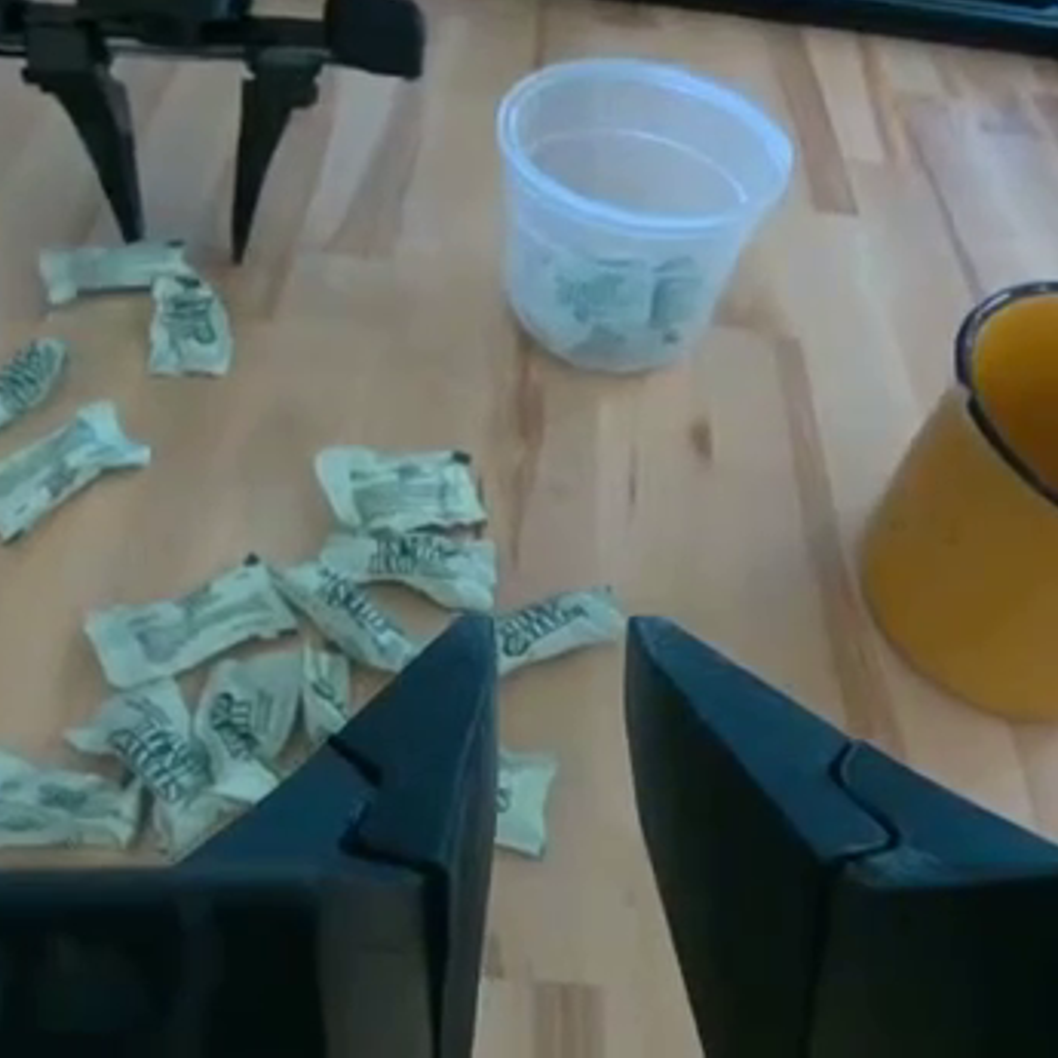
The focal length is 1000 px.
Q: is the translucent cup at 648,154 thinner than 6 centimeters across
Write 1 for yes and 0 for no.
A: 0
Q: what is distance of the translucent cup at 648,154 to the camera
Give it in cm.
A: Roughly 40.6 centimeters.
